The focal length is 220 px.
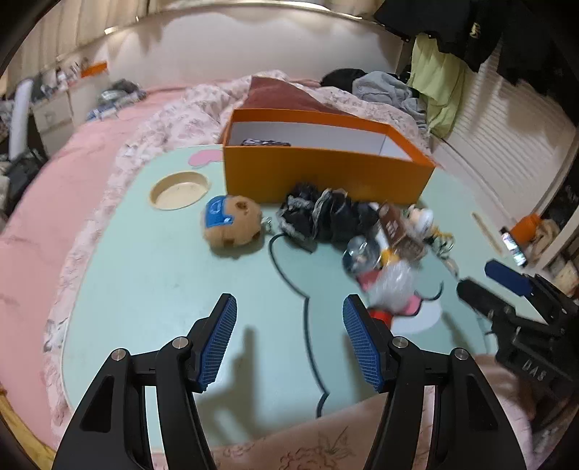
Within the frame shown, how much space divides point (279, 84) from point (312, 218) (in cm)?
37.9

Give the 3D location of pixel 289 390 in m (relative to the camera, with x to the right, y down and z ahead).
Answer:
(0.001, 0.093, 0.119)

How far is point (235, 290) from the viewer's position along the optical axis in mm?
163

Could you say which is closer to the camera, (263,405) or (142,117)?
(263,405)

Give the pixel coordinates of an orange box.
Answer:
[326, 169]

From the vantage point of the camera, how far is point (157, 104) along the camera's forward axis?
834 mm

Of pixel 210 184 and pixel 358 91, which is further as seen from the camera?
pixel 358 91

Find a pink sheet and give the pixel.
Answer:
(54, 173)

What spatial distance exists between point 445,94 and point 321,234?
987 mm

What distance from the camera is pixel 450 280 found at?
0.613 ft

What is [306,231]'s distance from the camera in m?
0.183

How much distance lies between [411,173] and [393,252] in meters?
0.107

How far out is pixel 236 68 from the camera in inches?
37.51

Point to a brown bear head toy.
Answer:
[232,222]

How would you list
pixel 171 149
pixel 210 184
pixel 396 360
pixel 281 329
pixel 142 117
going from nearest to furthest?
1. pixel 396 360
2. pixel 281 329
3. pixel 210 184
4. pixel 171 149
5. pixel 142 117

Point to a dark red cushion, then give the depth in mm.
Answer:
[282,95], 357 mm

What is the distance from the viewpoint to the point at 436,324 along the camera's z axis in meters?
0.154

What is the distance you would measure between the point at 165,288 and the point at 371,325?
15.0cm

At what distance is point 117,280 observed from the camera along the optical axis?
5.97 inches

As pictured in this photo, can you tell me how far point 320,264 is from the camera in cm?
18.7

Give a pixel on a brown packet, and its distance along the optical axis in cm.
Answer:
[398,231], 17.3 cm

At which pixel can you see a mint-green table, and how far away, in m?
[163,289], 0.154 m

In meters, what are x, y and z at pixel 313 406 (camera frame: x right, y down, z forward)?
(0.016, 0.103, 0.112)
